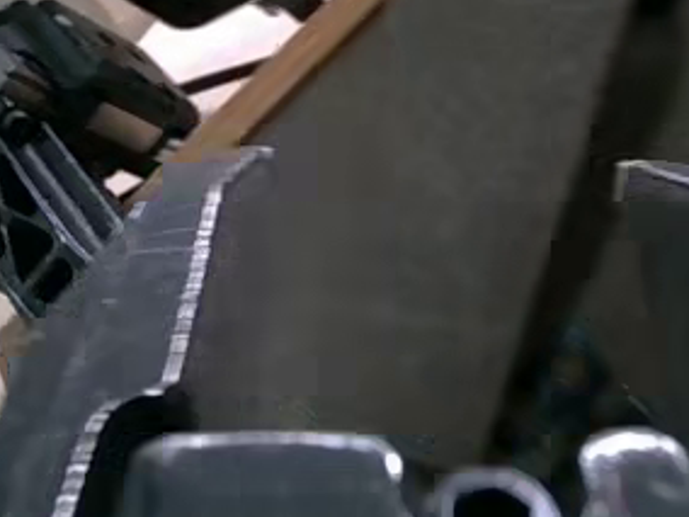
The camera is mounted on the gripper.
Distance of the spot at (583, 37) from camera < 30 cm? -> Yes
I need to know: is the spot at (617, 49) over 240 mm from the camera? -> No
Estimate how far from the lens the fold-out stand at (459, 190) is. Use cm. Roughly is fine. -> 15
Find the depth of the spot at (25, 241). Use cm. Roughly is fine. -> 19
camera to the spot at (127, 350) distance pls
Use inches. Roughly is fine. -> 3
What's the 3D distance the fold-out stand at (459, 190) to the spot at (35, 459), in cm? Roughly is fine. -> 10
